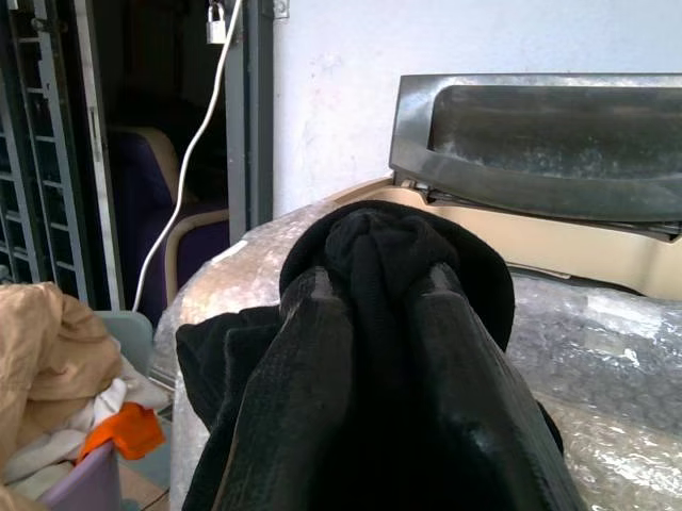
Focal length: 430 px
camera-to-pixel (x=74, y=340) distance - 553 mm
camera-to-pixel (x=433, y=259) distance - 90 mm
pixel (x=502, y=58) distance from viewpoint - 706 mm
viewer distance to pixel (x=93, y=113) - 1292 mm
